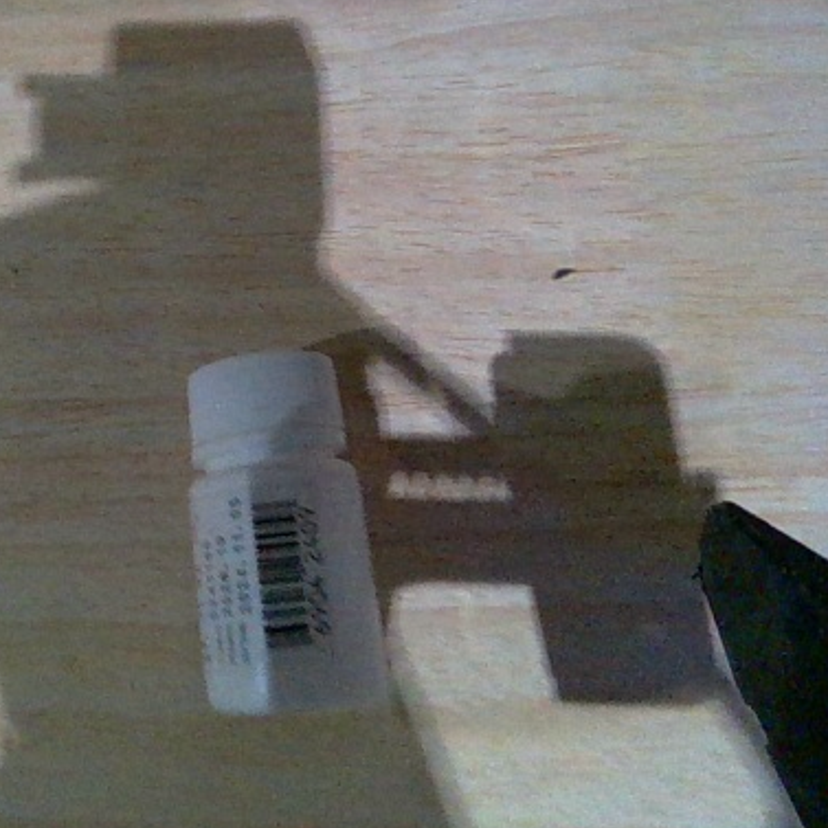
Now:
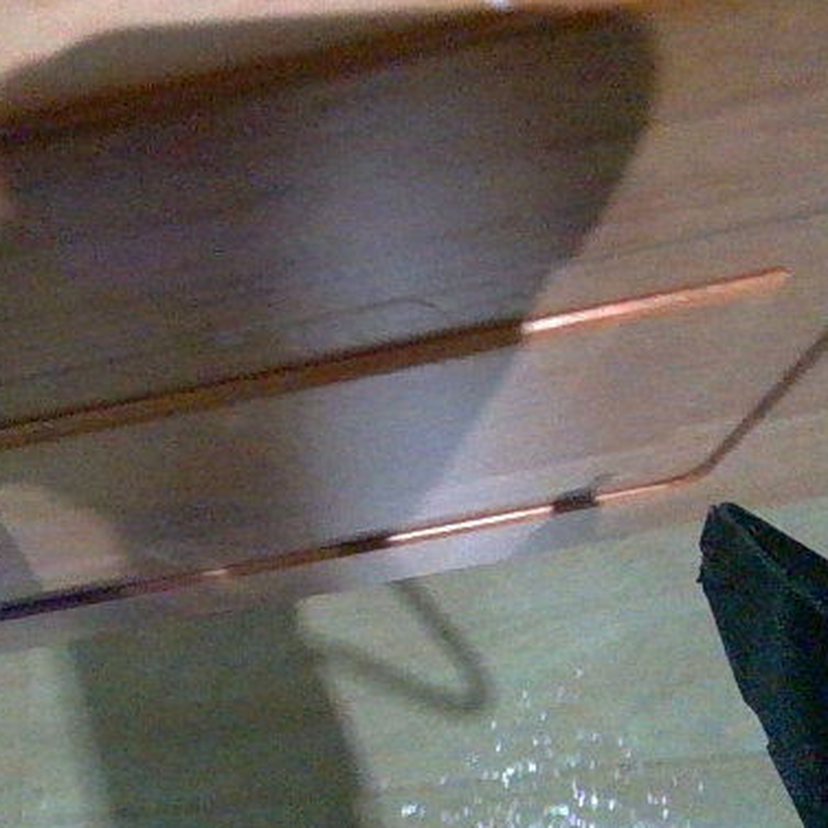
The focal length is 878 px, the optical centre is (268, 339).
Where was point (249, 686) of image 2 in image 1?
hidden
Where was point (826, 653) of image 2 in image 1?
on the gripper
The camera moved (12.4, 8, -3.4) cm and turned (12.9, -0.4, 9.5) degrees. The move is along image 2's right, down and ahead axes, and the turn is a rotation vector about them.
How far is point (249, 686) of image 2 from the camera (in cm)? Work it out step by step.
Match in image 1: hidden, so can't triangulate
Depth by eye: about 43.4 cm
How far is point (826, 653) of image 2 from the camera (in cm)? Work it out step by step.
Match in image 1: it moves with the camera, so can't triangulate
Depth by eye: about 8.1 cm
